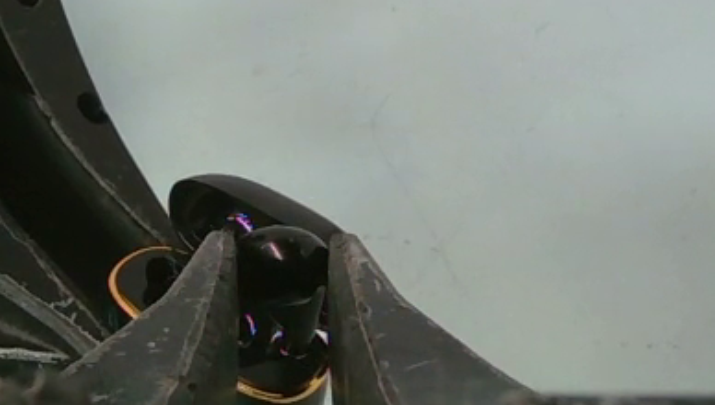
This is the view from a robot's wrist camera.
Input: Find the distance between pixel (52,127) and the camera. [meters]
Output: The camera is 0.185 m from pixel (52,127).
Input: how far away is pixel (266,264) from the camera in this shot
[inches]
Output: Looks like 5.6 in.
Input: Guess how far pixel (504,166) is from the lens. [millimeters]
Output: The camera is 581 mm from pixel (504,166).
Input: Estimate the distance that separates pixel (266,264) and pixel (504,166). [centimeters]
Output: Approximately 45.5 cm.
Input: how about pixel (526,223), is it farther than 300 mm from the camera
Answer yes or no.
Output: Yes.
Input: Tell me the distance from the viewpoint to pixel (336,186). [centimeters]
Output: Looks like 57.1 cm.
